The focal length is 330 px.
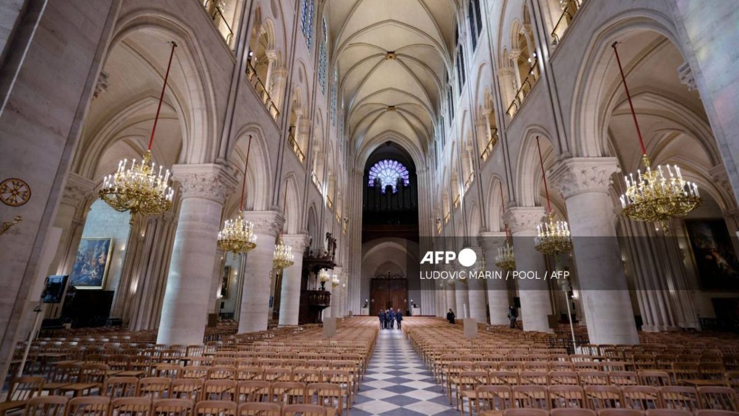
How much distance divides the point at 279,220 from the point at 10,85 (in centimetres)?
785

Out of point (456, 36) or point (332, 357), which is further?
point (456, 36)

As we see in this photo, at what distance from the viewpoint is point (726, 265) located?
54.8 feet

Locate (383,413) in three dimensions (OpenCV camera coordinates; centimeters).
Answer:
(17, 254, 410)

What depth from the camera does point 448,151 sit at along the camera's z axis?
2298cm

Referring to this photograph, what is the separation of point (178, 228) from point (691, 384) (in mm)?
9190

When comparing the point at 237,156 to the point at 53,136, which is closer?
the point at 53,136

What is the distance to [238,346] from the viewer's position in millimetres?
6508

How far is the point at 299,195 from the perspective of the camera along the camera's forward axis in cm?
1451

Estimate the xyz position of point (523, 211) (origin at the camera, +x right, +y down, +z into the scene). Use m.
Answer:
(5.12, 0.12, 11.03)

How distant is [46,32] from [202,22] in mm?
4361

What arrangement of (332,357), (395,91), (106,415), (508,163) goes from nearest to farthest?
(106,415), (332,357), (508,163), (395,91)

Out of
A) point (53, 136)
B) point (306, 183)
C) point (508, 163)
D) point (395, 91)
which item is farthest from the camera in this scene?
point (395, 91)

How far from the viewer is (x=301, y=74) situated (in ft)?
50.8

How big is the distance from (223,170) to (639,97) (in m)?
12.6

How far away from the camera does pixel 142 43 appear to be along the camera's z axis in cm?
753

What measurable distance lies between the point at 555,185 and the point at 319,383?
23.1ft

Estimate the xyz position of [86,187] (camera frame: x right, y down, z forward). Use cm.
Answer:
(-932, -67, 1095)

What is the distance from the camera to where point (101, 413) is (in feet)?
8.93

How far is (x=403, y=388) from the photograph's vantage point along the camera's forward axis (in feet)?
17.9

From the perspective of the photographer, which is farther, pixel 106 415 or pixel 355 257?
pixel 355 257

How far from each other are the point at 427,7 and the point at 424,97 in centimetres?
781

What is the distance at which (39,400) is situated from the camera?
8.04 feet
